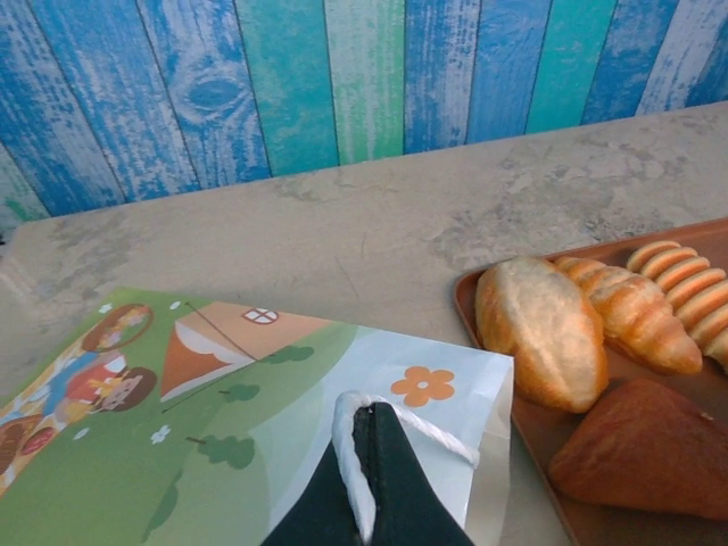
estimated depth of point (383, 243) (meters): 0.489
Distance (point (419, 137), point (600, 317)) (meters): 0.373
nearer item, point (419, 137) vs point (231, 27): point (231, 27)
